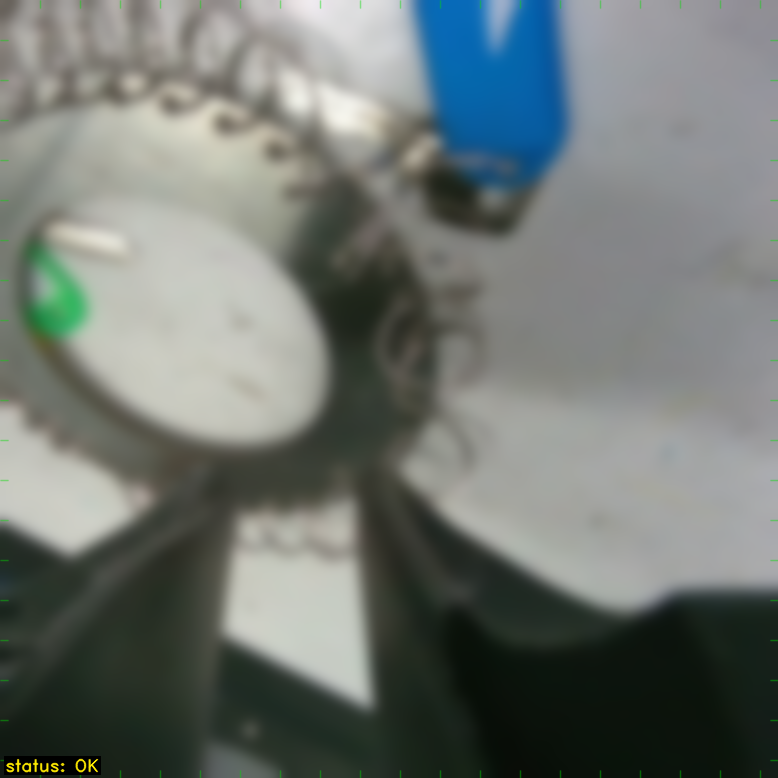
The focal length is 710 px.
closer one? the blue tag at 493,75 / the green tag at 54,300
blue tag

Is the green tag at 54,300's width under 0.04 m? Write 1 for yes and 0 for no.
1

